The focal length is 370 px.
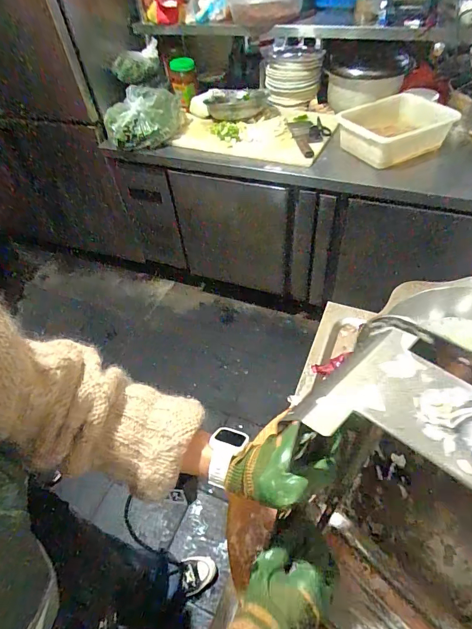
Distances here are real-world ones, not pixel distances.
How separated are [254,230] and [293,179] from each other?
323 mm

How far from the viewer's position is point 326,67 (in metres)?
1.336

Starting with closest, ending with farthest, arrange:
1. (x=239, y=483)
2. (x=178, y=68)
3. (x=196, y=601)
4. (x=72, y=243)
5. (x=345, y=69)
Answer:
(x=239, y=483), (x=196, y=601), (x=345, y=69), (x=178, y=68), (x=72, y=243)

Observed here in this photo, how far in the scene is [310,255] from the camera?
4.842 feet

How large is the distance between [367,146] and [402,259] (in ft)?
1.327

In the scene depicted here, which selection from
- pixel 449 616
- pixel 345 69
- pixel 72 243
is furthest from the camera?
pixel 72 243

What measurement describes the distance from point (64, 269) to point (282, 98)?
1.270m

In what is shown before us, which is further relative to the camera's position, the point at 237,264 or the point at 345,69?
the point at 237,264

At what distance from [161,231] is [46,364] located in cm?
134.6

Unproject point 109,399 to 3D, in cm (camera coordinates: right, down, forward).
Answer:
(-13.1, 8.8, 38.3)

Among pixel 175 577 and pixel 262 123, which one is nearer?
pixel 175 577

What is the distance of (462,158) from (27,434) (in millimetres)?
1441

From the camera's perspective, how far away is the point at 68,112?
137.1 cm

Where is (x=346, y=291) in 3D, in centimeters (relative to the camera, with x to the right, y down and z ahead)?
(45.6, -9.7, 153.0)

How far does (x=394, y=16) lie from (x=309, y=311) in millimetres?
1064

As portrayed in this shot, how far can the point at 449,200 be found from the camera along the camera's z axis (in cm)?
104.3

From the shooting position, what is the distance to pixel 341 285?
4.986 ft

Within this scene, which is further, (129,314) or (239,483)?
(129,314)

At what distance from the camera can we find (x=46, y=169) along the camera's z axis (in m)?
1.552

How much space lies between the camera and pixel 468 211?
1051 millimetres

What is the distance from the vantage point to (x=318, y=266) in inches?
58.97

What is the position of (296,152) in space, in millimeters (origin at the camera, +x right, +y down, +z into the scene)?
(204, -547, 1248)

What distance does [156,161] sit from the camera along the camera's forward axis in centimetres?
131.3
